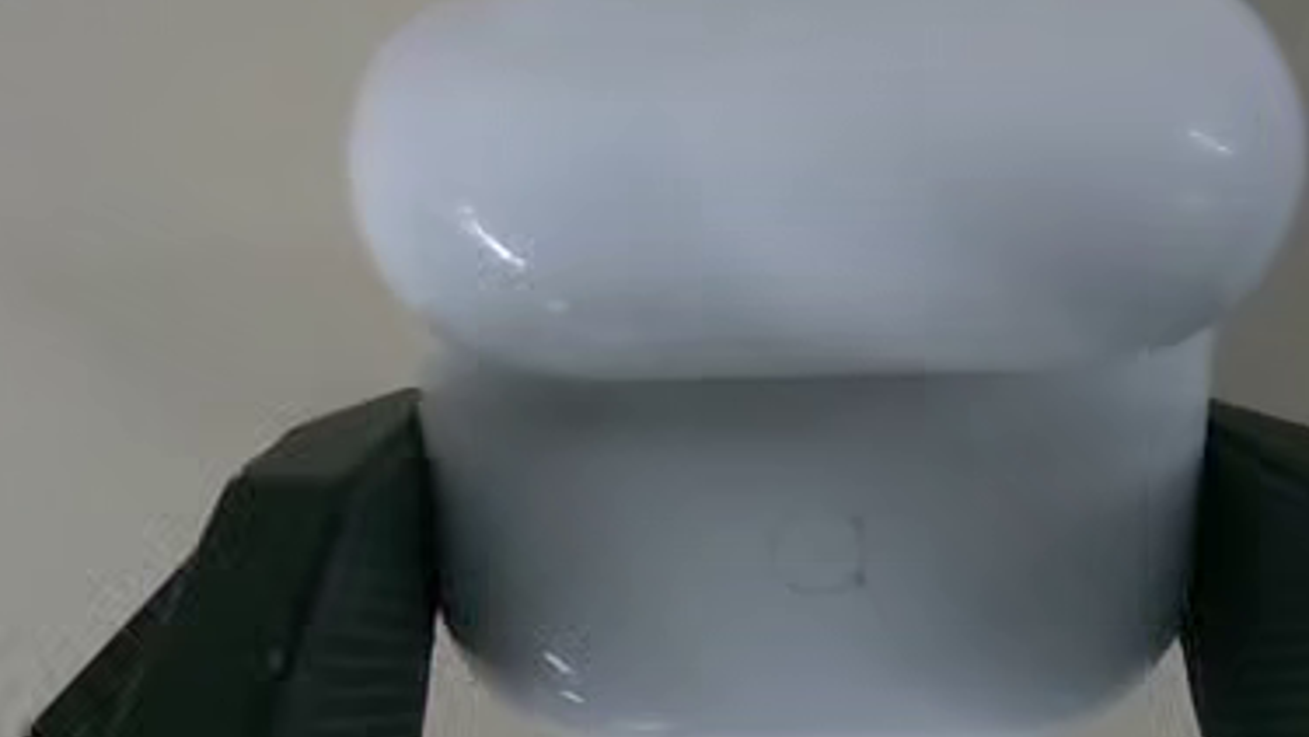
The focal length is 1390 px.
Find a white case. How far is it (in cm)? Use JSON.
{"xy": [825, 347], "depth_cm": 7.5}
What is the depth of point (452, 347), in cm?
8.2
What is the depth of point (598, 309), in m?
0.07
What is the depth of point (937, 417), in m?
0.08
